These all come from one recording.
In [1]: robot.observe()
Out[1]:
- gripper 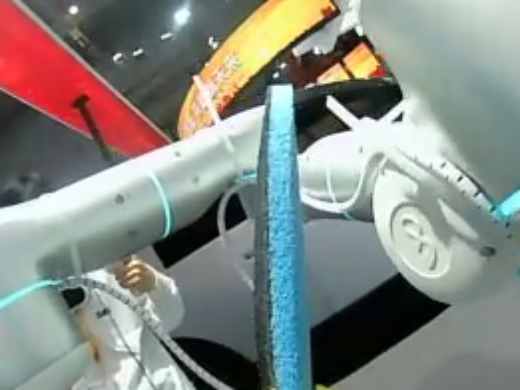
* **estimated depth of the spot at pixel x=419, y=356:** 0.78 meters
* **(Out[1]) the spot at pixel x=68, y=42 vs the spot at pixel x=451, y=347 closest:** the spot at pixel x=451, y=347
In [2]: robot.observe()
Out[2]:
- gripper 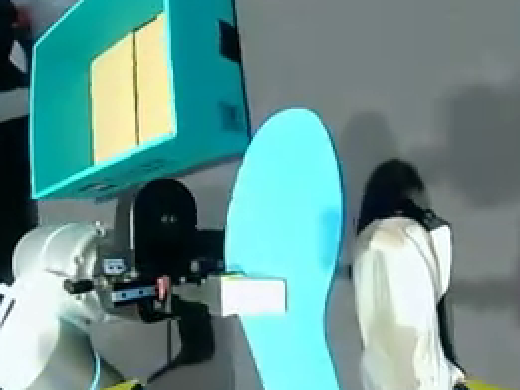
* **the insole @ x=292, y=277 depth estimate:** 0.26 meters
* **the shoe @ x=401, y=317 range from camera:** 0.34 meters
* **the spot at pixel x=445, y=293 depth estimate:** 0.42 meters
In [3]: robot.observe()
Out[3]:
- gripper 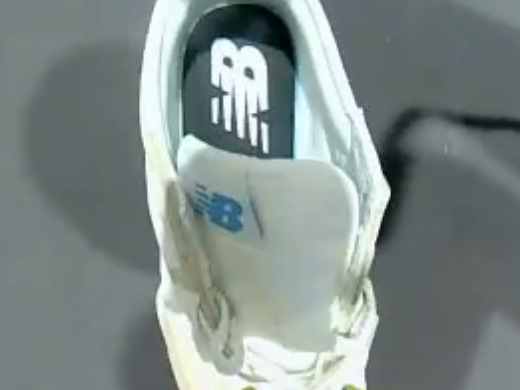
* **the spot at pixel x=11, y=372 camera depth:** 0.23 meters
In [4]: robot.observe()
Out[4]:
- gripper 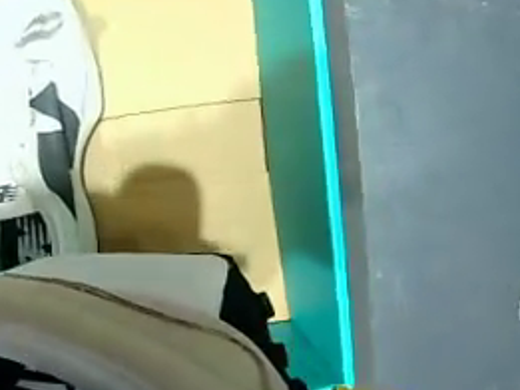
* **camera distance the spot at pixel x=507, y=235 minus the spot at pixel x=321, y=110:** 0.19 meters
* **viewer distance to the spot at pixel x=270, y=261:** 0.39 meters
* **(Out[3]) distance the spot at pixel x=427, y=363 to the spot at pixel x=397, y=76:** 0.19 meters
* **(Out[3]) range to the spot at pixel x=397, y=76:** 0.25 meters
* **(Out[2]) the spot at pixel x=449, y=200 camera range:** 0.42 meters
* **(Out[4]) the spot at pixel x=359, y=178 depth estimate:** 0.41 meters
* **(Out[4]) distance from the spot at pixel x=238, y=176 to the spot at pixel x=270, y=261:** 0.08 meters
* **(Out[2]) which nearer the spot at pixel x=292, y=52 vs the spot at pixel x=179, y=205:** the spot at pixel x=179, y=205
